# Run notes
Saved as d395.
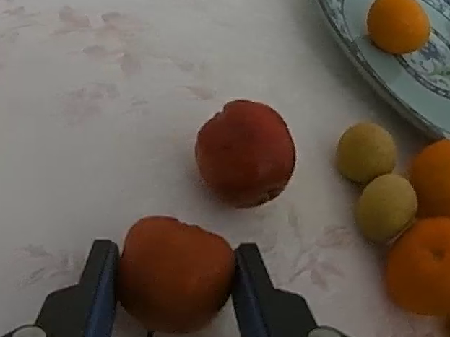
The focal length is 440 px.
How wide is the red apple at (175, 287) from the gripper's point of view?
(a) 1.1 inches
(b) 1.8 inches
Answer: (a) 1.1 inches
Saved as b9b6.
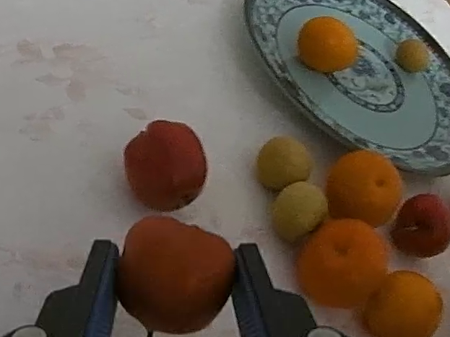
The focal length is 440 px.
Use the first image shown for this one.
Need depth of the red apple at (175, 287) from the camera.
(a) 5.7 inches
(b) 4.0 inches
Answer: (b) 4.0 inches
